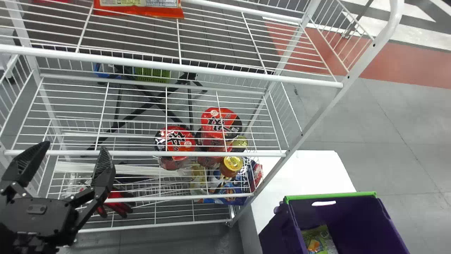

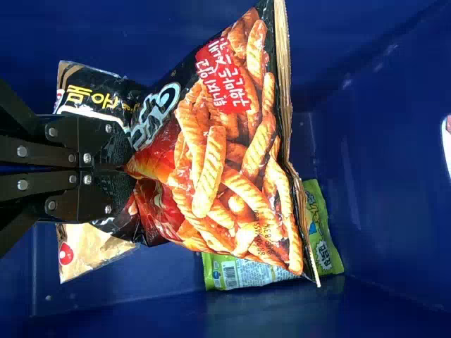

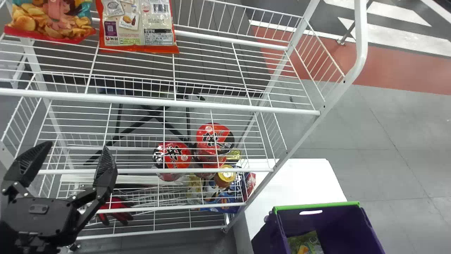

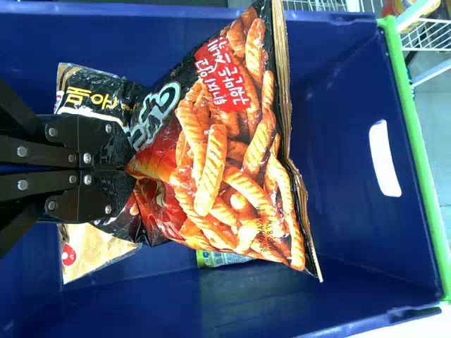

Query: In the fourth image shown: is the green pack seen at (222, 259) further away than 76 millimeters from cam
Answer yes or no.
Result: yes
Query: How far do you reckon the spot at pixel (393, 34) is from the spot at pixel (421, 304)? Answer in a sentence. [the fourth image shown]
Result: Between the spot at pixel (393, 34) and the spot at pixel (421, 304), the distance is 101 millimeters.
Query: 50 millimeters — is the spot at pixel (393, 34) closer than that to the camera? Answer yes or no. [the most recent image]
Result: no
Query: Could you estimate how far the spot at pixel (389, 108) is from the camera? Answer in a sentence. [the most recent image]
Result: From where the picture was taken, the spot at pixel (389, 108) is about 113 millimeters away.
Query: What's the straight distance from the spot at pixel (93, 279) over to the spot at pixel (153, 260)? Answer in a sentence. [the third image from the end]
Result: The spot at pixel (153, 260) lies at a distance from the spot at pixel (93, 279) of about 60 millimeters.
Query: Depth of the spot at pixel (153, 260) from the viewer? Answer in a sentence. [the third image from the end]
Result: By my estimate, the spot at pixel (153, 260) is 277 millimeters from the camera.
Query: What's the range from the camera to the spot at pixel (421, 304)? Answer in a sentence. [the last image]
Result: The distance from the camera to the spot at pixel (421, 304) is 94 millimeters.
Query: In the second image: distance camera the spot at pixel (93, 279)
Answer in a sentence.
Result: Along the camera's viewing axis, the spot at pixel (93, 279) is 268 millimeters out.
